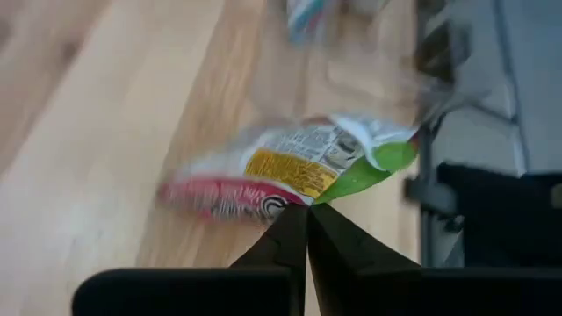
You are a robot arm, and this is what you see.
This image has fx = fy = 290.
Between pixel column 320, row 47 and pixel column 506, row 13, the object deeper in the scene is pixel column 506, row 13.
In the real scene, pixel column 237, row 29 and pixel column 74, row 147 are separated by 17.5cm, point to point.
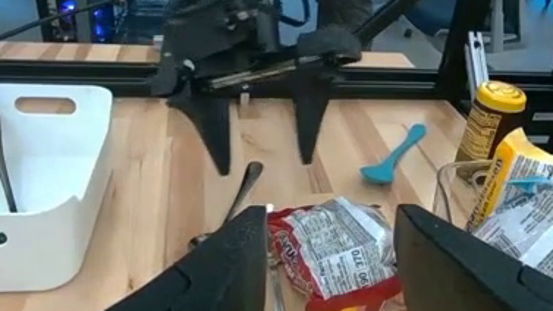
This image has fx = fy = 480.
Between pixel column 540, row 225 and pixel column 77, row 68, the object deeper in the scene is pixel column 77, row 68.
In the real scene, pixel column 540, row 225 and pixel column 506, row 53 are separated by 265.3cm, point to point.
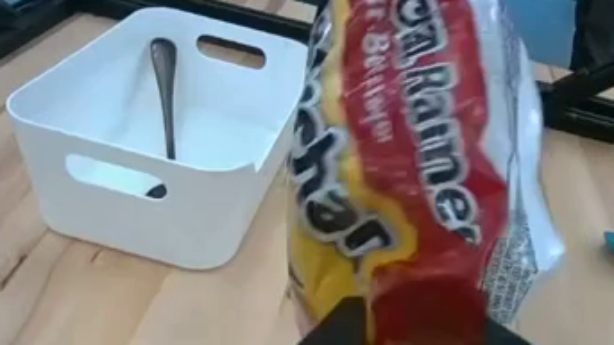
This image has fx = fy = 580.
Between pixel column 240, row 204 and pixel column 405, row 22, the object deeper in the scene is pixel column 240, row 204.
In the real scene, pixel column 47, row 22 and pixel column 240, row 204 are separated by 36.8cm, point to point.
